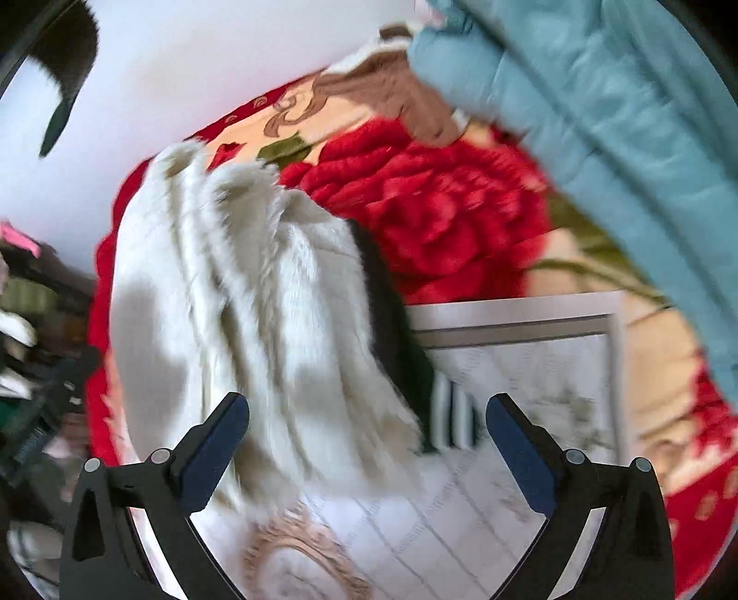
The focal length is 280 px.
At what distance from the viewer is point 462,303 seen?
36.3cm

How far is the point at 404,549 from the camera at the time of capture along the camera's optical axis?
0.29 metres

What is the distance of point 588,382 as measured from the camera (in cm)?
28.5

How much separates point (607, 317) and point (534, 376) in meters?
0.14

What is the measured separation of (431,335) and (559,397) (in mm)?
193

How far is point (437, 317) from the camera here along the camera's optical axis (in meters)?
0.37

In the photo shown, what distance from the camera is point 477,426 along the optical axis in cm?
31.0

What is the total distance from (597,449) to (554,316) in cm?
19.7

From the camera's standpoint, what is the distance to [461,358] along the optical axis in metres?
0.34

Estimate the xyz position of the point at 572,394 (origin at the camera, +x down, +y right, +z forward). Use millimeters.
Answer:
(104, 258, 288)

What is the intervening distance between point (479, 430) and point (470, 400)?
0.135ft

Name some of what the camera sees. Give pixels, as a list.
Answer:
- dark green garment (396,333)

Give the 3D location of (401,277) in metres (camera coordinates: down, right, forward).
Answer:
(-0.052, 0.041, 0.398)

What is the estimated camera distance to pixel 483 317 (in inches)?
13.78

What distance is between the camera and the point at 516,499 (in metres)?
0.28
